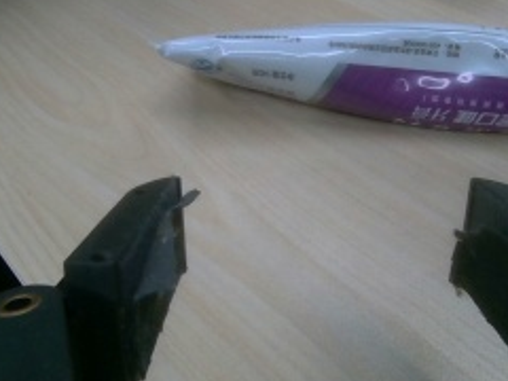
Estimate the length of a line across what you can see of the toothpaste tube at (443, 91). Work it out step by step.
Real size ≈ 3.6 cm
Opposite edges: (442, 127), (447, 26)
Size in the image = √((447 - 442)² + (127 - 26)²) = 101 px
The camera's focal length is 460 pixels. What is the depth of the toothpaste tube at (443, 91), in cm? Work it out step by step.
Distance from the camera = focal length × real size / size in the image = 460 × 3.6 / 101 = 16.4 cm
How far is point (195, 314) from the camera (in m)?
0.148
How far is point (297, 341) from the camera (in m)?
0.139
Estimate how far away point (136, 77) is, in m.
0.220
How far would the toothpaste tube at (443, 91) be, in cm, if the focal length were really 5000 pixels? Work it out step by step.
Distance from the camera = focal length × real size / size in the image = 5000 × 3.6 / 101 = 178.2 cm
